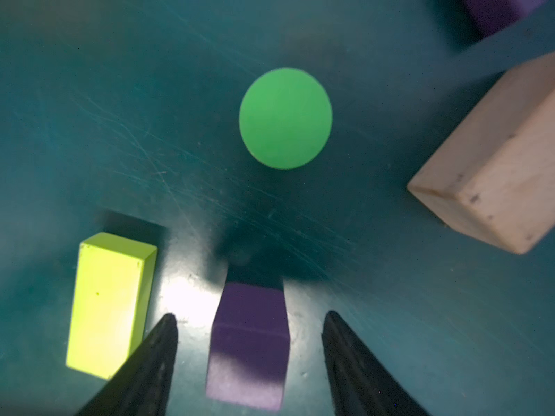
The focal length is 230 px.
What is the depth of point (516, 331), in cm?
10.6
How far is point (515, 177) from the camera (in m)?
0.073
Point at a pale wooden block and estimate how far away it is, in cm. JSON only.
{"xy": [497, 181], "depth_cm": 7.3}
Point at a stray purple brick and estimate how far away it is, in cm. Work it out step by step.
Pixel: (250, 340)
Endpoints: (211, 340), (288, 351)
Span in pixels = √((288 - 211)² + (351 - 340)²) = 78 px
Physical span ≈ 2.9 cm
Depth = focal length × physical span / span in pixels = 230 × 2.9 / 78 = 8.6 cm
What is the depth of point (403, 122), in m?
0.099
